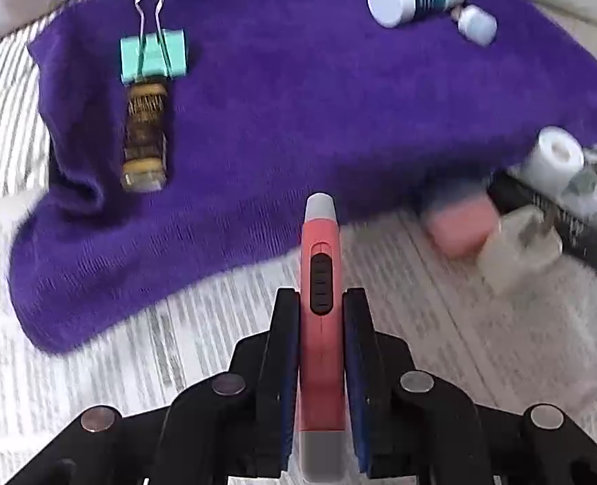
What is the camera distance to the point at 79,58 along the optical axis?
0.707 ft

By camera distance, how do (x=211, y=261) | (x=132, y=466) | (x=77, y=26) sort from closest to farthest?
(x=132, y=466)
(x=211, y=261)
(x=77, y=26)

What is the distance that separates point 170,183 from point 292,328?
0.408 feet

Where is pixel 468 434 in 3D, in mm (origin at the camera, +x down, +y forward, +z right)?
(34, 63, 28)

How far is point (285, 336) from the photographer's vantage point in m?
0.097

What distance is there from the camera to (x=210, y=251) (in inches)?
6.52

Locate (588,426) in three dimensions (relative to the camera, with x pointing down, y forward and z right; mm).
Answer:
(85, 141, 124)

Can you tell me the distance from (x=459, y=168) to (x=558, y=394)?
0.114 m

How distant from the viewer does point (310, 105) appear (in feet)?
0.741

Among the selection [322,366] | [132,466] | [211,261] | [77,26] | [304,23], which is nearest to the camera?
[132,466]

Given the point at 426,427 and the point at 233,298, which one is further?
the point at 233,298

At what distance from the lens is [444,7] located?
10.59 inches

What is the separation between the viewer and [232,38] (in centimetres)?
25.6

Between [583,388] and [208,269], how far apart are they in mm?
174

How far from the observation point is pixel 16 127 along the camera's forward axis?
0.224 metres

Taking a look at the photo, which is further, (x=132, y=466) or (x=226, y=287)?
(x=226, y=287)

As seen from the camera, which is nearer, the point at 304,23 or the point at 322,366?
the point at 322,366

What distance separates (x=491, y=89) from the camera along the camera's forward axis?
240 millimetres

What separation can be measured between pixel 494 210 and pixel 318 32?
0.559ft

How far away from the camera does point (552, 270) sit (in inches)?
7.23

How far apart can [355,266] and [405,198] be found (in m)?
0.039

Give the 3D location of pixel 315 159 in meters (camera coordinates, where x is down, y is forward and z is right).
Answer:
(-0.041, 0.207, 0.008)

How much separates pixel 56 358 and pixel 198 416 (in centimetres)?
12.4
